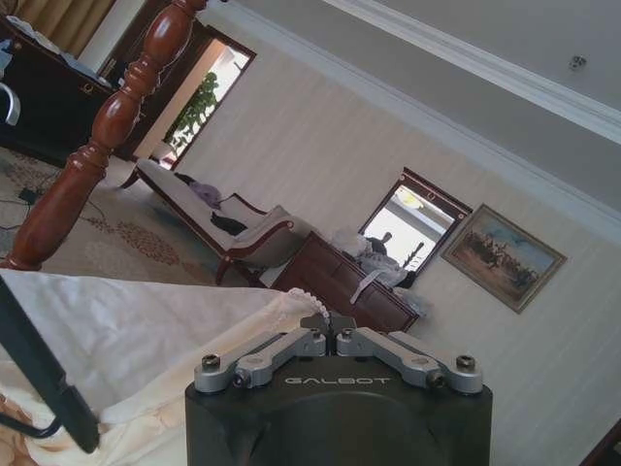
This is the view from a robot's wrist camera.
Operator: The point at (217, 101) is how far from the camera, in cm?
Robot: 472.9
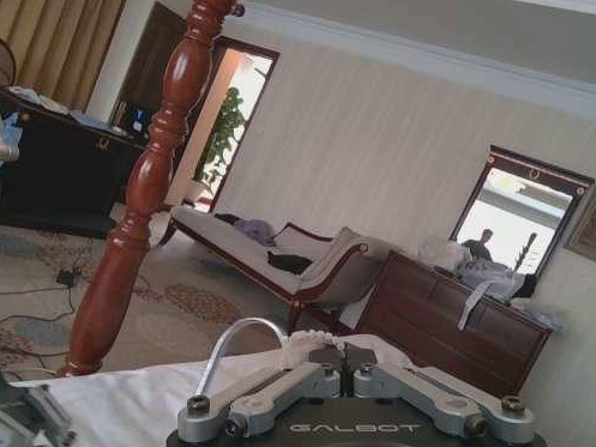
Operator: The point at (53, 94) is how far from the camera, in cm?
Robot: 485.8
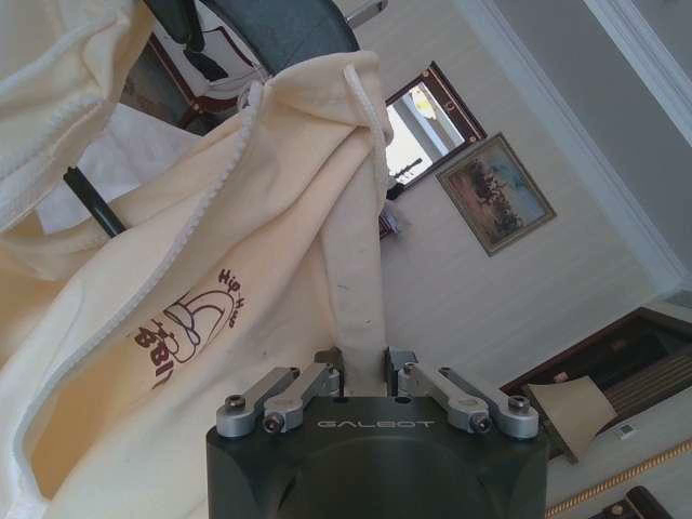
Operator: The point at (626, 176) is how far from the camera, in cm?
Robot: 312.9
